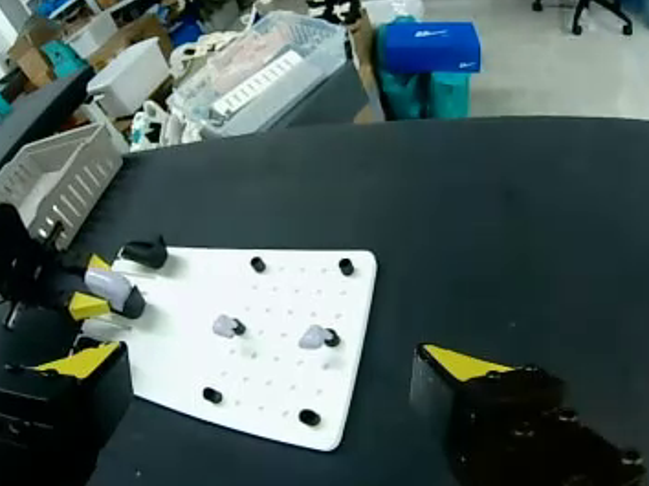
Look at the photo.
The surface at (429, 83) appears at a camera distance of 122 cm.
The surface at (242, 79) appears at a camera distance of 87 cm.
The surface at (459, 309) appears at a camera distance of 27 cm.
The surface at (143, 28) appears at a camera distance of 240 cm.
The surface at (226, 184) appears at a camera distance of 44 cm.
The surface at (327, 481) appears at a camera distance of 22 cm.
